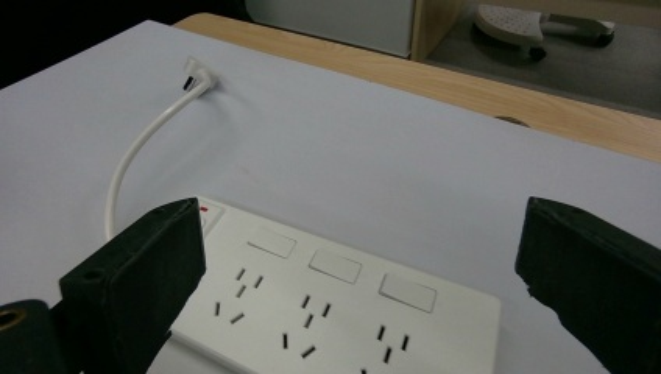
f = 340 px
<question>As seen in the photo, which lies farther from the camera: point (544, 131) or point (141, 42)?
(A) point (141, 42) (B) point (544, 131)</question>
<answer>(A) point (141, 42)</answer>
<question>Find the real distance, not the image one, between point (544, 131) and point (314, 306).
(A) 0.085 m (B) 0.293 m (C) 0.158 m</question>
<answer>(B) 0.293 m</answer>
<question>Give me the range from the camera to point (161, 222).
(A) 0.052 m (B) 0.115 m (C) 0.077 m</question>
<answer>(C) 0.077 m</answer>
